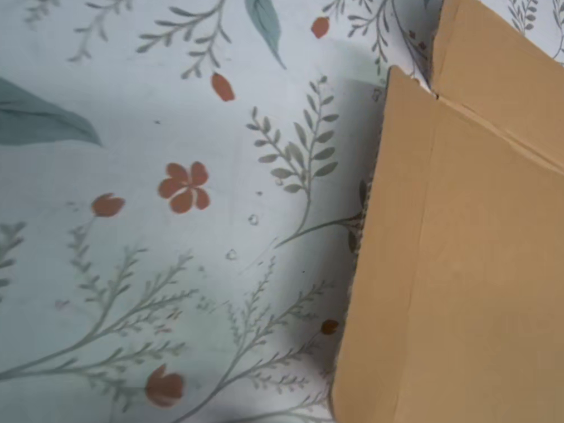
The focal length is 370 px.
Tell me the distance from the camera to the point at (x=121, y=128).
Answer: Around 0.13 m.
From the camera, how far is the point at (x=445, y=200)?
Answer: Around 0.16 m.
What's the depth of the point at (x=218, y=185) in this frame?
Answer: Around 0.14 m.
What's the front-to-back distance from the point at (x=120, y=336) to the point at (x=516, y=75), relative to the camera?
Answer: Around 0.06 m.
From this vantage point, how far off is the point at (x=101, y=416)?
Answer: Around 0.11 m.
